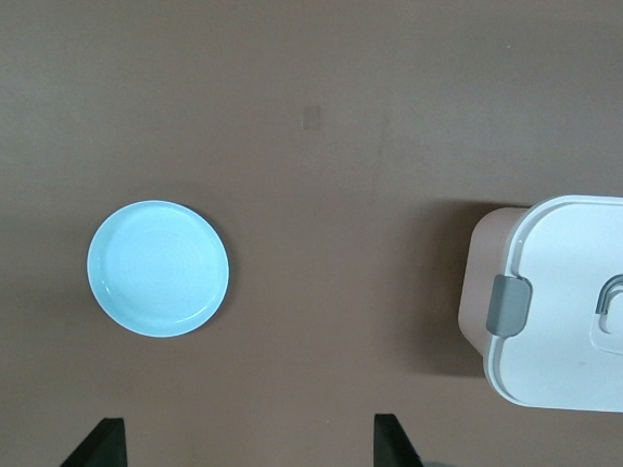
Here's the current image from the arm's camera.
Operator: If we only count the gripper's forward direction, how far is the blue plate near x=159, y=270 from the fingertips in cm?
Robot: 40.8 cm
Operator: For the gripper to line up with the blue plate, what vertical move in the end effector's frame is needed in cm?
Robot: up by 1.9 cm
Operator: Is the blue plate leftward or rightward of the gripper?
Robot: left
